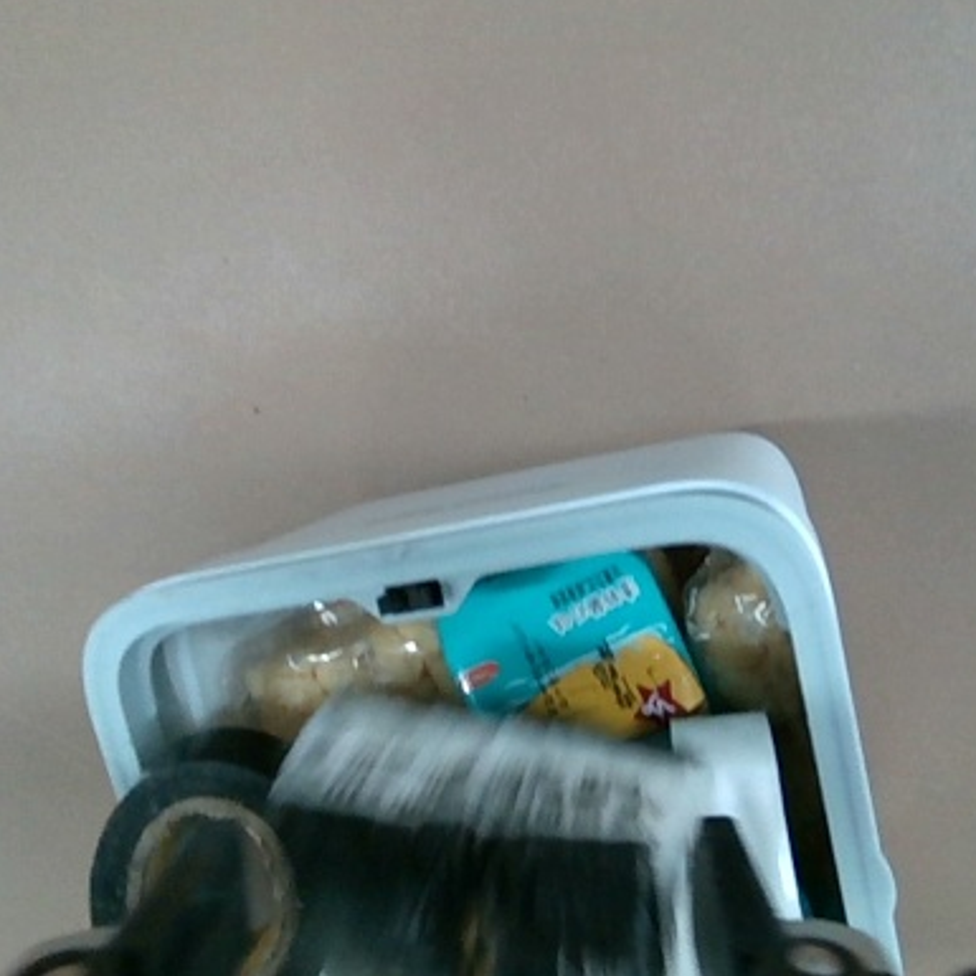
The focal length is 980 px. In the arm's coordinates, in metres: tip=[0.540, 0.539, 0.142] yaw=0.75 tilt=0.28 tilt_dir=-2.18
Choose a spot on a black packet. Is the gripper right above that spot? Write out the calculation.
Black packet: at (503, 875)
Going straight down, the gripper lands at: (494, 809)
Offset right in the picture ≈ 0.002 m
Offset up in the picture ≈ -0.011 m
Picture right, in the arm's axes = (cos(yaw), sin(yaw)) = (cos(0.75), sin(0.75)) = (0.732, 0.682)
Picture up, in the arm's axes = (-sin(yaw), cos(yaw)) = (-0.682, 0.732)
Move = offset right * picture right + offset up * picture up = 0.002 * (0.732, 0.682) + (-0.011) * (-0.682, 0.732) = (0.009, -0.007) m
Goal = tip + move = (0.540, 0.539) + (0.009, -0.007) = (0.549, 0.532) m
Distance to move = sqrt(0.009^2 + (-0.007)^2) = 0.011 m
Lined up (within 0.02 m)? 0.011 < 0.02, so yes
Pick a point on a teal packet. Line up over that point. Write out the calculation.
Teal packet: at (564, 647)
Going straight down, the gripper lands at: (494, 809)
Offset right in the picture ≈ 0.006 m
Offset up in the picture ≈ 0.021 m
Picture right, in the arm's axes = (cos(yaw), sin(yaw)) = (cos(0.75), sin(0.75)) = (0.732, 0.682)
Picture up, in the arm's axes = (-sin(yaw), cos(yaw)) = (-0.682, 0.732)
Move = offset right * picture right + offset up * picture up = 0.006 * (0.732, 0.682) + 0.021 * (-0.682, 0.732) = (-0.010, 0.019) m
Goal = tip + move = (0.540, 0.539) + (-0.010, 0.019) = (0.530, 0.558) m
Distance to move = sqrt((-0.010)^2 + 0.019^2) = 0.021 m
Lined up already (within 0.02 m)? 0.021 >= 0.02, so no
